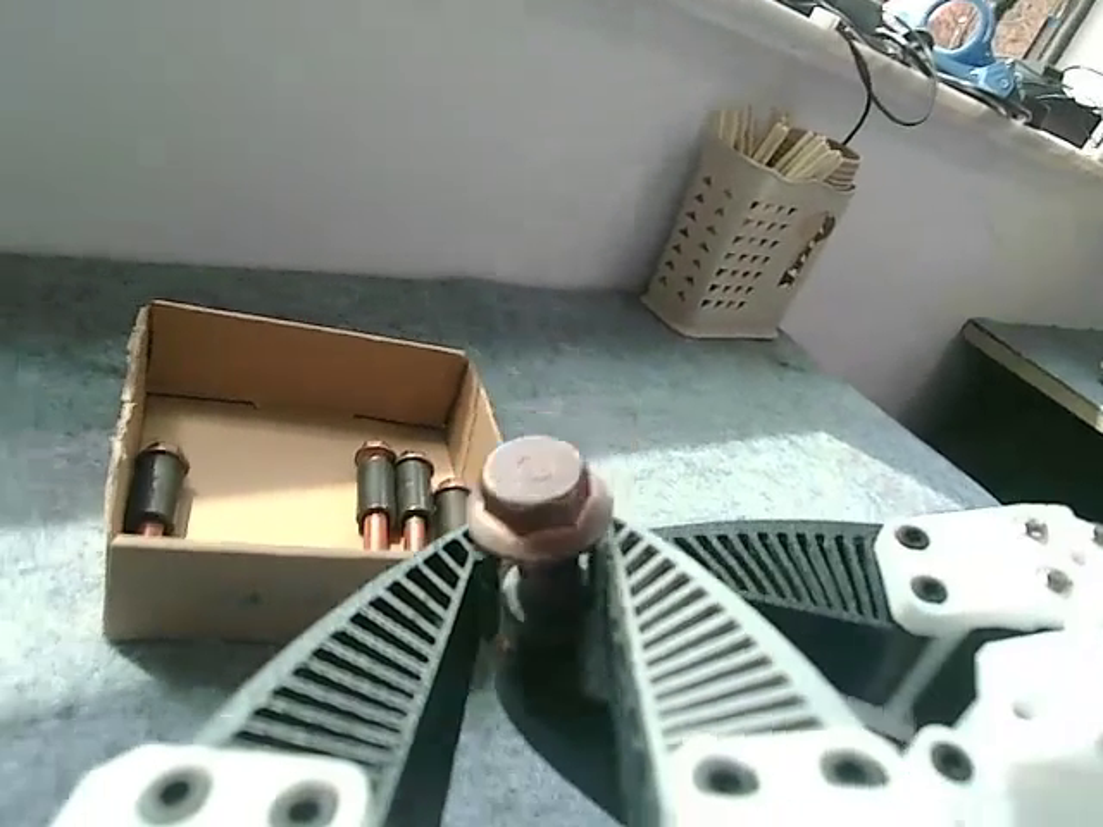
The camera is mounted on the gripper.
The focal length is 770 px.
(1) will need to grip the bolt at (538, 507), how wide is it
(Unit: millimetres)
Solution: Around 22 millimetres.
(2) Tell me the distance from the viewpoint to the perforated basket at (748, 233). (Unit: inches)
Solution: Around 25.4 inches.
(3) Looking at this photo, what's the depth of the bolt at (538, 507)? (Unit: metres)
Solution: Around 0.113 metres.
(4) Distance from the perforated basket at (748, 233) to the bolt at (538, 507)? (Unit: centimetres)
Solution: Around 58.1 centimetres.
